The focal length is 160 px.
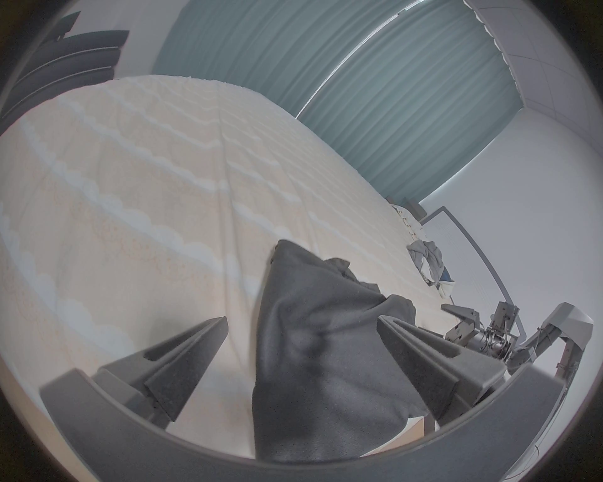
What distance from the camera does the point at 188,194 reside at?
12.5 cm

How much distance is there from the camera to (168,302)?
7.7 centimetres

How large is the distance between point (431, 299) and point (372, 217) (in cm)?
43.3

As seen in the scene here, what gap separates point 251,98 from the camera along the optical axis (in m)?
0.58

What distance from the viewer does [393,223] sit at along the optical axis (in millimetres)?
846

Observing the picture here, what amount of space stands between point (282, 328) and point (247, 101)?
747 millimetres

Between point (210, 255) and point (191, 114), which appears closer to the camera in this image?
point (210, 255)

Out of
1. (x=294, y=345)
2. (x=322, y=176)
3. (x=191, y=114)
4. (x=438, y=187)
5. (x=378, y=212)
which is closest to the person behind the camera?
(x=294, y=345)

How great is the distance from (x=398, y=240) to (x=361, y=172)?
1166mm

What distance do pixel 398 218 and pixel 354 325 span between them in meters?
1.32

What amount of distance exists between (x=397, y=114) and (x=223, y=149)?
66.21 inches

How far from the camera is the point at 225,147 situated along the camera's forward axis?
0.20 meters

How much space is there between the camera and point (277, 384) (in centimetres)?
7.9

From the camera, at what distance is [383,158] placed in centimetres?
142.7

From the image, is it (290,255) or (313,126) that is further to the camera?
(313,126)

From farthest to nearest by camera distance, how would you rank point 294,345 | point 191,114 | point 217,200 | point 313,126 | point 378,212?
point 313,126, point 378,212, point 191,114, point 217,200, point 294,345

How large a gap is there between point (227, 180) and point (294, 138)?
0.45 m

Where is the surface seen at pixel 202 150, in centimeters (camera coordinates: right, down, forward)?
(-12.3, -11.4, 16.8)

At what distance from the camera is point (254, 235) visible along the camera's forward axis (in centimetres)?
15.3

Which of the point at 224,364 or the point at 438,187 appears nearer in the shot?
the point at 224,364

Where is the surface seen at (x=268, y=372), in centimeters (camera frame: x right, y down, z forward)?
(-2.0, 8.0, 8.2)

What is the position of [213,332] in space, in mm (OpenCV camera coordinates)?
(-46, 49, 73)

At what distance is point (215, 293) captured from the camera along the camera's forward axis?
100 millimetres
